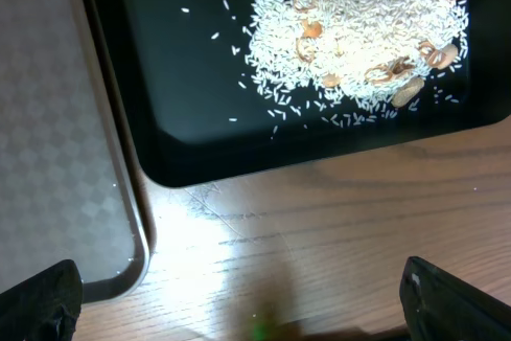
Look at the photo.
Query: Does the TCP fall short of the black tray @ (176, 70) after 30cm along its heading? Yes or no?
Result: No
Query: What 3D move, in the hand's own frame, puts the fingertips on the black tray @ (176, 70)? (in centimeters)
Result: You'd move 4.5cm to the left, 3.0cm up and 18.9cm forward.
